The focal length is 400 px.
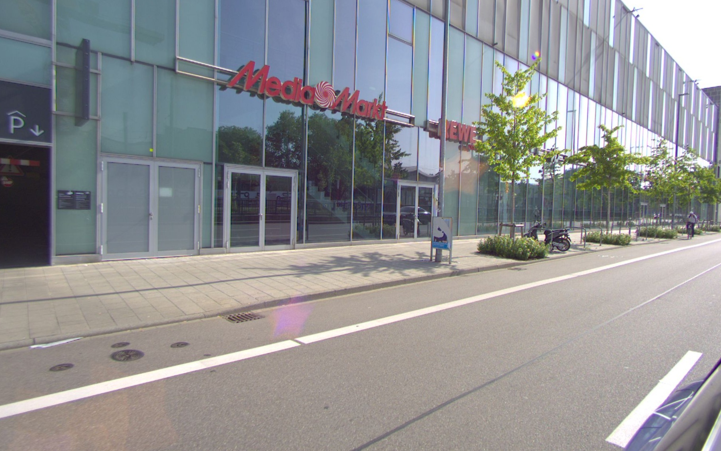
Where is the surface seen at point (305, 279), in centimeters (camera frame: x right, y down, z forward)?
(-114, 106, 814)

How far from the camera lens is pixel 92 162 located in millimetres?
8791

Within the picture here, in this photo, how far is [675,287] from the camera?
8.50m

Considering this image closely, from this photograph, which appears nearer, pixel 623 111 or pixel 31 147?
pixel 31 147

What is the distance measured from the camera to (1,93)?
7.67 meters

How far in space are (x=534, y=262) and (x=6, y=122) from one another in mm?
13869

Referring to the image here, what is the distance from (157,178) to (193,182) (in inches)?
35.2

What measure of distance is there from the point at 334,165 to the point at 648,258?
28961 millimetres

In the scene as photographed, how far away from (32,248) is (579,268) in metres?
15.4

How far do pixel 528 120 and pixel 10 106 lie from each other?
14.4 m

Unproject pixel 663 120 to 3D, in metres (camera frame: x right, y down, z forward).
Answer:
(30.37, -10.12, 40.69)

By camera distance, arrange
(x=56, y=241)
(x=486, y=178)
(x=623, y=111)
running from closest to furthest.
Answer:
(x=56, y=241), (x=486, y=178), (x=623, y=111)

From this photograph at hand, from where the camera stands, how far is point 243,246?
13135 mm

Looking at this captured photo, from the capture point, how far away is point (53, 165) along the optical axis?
826cm

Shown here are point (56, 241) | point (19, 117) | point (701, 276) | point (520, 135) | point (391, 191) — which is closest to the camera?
point (19, 117)

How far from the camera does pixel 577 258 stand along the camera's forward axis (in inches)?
541

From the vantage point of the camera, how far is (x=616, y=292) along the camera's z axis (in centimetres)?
784

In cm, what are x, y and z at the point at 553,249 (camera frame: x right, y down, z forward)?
(741, 89, 1559)

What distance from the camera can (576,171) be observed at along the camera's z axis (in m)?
22.2

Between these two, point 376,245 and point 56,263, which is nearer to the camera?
point 56,263

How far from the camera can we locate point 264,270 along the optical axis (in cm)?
875

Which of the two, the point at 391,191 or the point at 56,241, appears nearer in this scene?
the point at 56,241

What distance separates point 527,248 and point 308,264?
764 centimetres
